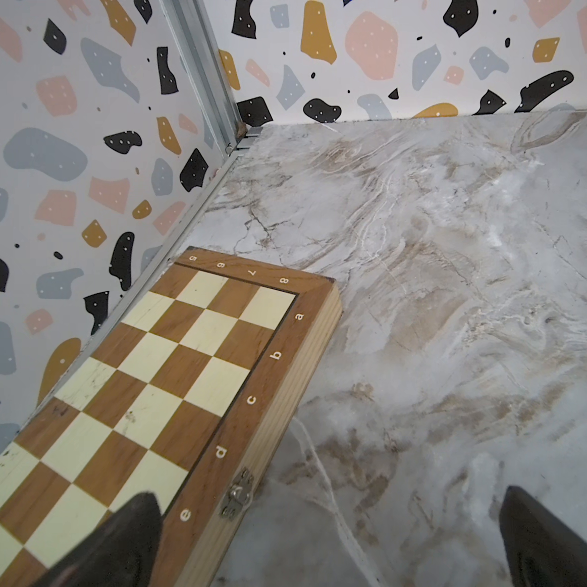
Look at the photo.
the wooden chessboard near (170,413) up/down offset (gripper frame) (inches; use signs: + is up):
-1.2
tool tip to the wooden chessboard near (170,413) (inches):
4.3
